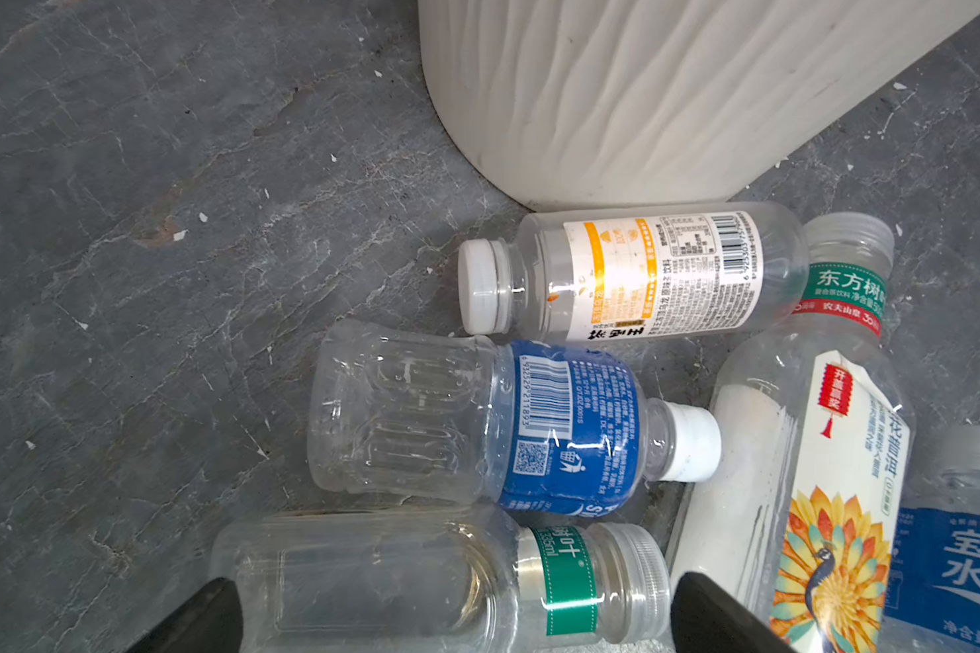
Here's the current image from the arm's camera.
If the arm is centered on the white-capped bottle seen at [593, 276] and needs to be centered on the sunflower-label bottle seen at [787, 527], does it move right or left in the camera view?
right
If you listed the objects in the order a Hebrew reader scans a line, which comes first, the white-capped bottle seen at [593, 276] or the sunflower-label bottle seen at [787, 527]?
the sunflower-label bottle
